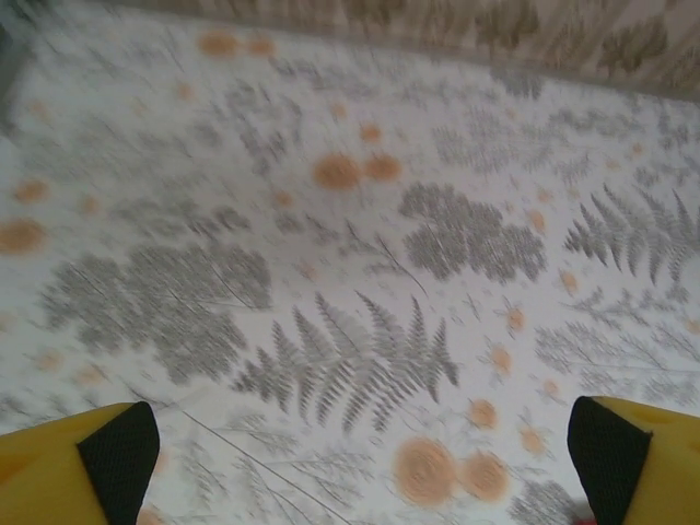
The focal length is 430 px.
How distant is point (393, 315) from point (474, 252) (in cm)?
9.0

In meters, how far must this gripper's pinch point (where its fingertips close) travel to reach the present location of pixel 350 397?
0.205

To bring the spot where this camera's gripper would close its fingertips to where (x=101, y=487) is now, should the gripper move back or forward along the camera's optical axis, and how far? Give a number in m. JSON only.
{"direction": "back", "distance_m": 0.019}

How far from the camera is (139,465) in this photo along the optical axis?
0.285ft

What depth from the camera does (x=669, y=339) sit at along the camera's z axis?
1.114ft

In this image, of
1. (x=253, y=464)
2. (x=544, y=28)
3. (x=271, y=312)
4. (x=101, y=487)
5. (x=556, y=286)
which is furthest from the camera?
(x=544, y=28)

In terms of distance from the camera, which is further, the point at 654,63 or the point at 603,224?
the point at 654,63

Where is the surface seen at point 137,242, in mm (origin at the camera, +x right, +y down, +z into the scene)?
(-162, -16, 317)

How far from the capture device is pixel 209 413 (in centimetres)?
27.6

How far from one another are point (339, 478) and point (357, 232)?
7.02 inches

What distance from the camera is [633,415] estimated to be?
3.07 inches

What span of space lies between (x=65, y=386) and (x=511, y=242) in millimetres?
344

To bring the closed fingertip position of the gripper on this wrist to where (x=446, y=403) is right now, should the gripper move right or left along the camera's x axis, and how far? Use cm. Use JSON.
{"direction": "right", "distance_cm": 6.3}

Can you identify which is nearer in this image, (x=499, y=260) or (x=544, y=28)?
(x=499, y=260)

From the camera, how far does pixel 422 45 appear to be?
17.44 inches

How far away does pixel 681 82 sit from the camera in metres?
0.480

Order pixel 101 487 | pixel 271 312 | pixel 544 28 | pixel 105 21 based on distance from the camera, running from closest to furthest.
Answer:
pixel 101 487, pixel 271 312, pixel 105 21, pixel 544 28

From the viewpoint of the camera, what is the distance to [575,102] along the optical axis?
1.435 ft

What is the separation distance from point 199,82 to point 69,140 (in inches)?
4.71

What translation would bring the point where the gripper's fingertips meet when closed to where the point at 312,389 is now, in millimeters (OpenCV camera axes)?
(-30, 52, 196)

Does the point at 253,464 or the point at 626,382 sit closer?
the point at 253,464

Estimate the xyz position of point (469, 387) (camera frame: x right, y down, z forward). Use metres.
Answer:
(0.083, 0.089, 0.304)

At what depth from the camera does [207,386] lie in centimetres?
28.2

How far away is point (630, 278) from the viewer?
0.359 m

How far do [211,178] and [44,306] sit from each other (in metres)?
0.150

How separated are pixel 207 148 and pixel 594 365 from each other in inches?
14.00

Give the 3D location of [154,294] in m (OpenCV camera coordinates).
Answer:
(-0.142, 0.023, 0.303)
